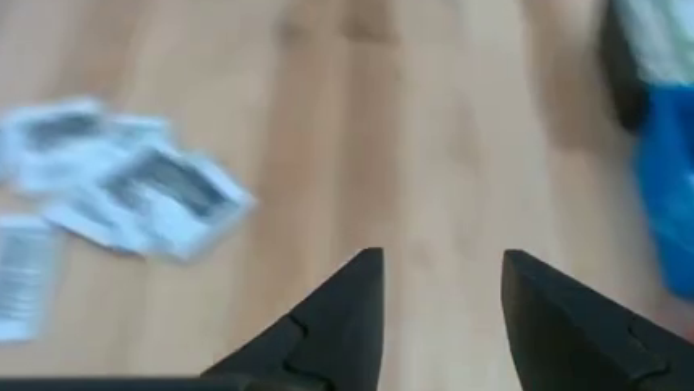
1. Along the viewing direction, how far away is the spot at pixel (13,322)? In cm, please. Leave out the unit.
26.1
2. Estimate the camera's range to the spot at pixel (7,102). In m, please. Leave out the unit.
0.324
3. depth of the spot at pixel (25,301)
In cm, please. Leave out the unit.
26.6
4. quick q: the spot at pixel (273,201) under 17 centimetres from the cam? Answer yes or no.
no
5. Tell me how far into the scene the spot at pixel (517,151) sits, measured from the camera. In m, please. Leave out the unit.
0.314
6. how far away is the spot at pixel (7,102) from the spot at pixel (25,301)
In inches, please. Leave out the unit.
5.1
